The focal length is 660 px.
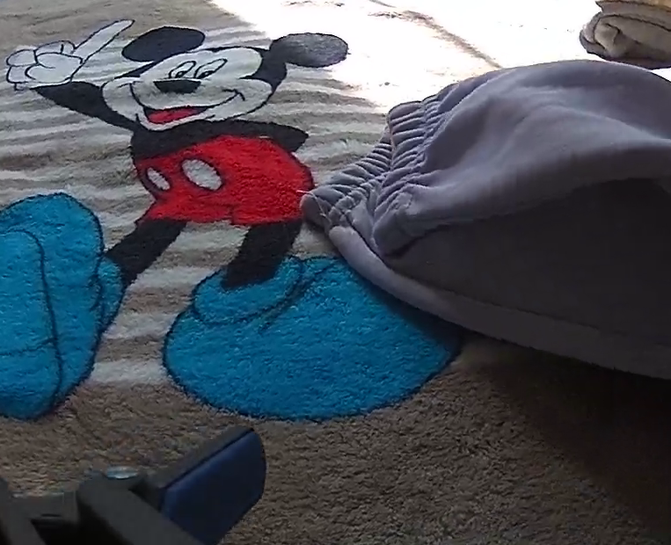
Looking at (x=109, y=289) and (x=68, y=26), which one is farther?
(x=68, y=26)

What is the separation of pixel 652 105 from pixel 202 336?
17.5 cm

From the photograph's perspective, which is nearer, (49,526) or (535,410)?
(49,526)

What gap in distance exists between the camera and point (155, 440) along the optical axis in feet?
0.64

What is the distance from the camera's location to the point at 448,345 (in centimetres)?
22.9

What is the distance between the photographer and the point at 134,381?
0.696ft

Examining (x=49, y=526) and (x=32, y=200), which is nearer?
(x=49, y=526)

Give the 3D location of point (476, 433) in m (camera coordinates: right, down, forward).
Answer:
(0.044, 0.051, 0.201)

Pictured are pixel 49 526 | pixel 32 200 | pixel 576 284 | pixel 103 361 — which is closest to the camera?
pixel 49 526

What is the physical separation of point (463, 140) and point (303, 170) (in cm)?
10.9

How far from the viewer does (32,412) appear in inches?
7.85

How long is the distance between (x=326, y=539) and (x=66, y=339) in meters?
0.12

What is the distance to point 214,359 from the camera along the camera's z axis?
0.726ft

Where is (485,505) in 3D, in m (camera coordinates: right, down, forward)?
(0.042, 0.069, 0.181)

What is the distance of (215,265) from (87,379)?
7.1 centimetres

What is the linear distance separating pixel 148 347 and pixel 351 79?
236 millimetres

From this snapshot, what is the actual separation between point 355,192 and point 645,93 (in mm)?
126

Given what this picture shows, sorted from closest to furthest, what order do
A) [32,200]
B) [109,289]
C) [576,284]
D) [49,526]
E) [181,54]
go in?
1. [49,526]
2. [576,284]
3. [109,289]
4. [32,200]
5. [181,54]

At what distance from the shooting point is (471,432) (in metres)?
0.20

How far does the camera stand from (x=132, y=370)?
8.50 inches

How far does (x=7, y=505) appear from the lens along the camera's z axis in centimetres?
8.5

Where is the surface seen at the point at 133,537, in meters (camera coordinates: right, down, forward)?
(-0.028, 0.034, 0.080)

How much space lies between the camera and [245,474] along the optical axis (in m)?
0.13
